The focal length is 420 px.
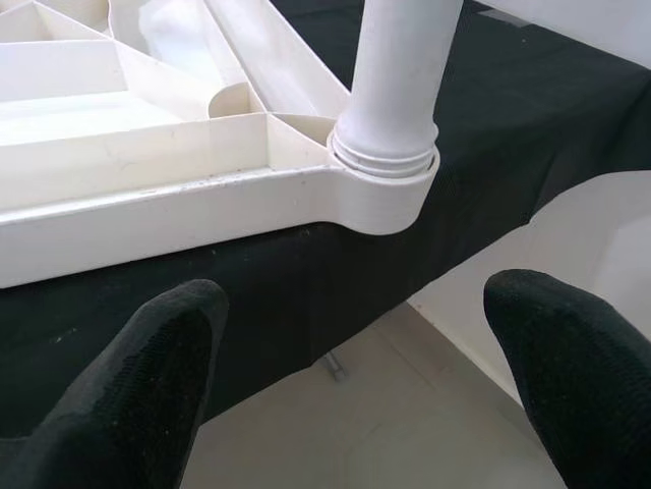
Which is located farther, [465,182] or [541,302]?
[465,182]

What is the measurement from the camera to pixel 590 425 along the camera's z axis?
6.8 centimetres

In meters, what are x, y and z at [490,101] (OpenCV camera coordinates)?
(0.144, -0.129, 0.373)

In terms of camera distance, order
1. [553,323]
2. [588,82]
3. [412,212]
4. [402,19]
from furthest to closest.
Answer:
[588,82], [412,212], [402,19], [553,323]

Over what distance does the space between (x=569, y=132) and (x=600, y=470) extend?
1.316 feet

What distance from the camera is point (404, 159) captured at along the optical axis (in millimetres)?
204

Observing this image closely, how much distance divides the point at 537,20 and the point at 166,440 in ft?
2.052

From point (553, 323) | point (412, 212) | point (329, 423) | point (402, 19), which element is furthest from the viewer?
point (329, 423)

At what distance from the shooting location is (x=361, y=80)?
0.191 metres

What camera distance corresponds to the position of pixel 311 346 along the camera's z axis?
0.267 m

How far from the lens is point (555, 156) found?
393 millimetres

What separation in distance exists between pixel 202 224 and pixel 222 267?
2.4cm

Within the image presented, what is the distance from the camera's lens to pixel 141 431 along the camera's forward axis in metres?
0.061

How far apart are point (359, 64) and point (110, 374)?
0.170 metres

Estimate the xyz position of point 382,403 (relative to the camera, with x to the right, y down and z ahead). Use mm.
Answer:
(107, 326, 850)

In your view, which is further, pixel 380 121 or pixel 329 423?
pixel 329 423

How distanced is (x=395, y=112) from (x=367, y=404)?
76.0 centimetres

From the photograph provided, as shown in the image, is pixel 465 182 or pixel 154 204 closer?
pixel 154 204

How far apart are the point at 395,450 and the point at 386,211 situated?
0.726 meters

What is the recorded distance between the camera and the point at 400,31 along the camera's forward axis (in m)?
0.167

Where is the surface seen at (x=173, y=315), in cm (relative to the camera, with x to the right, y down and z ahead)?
(-2.9, 1.3, 7.7)

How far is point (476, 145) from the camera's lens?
0.322m

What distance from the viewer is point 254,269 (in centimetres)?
21.6
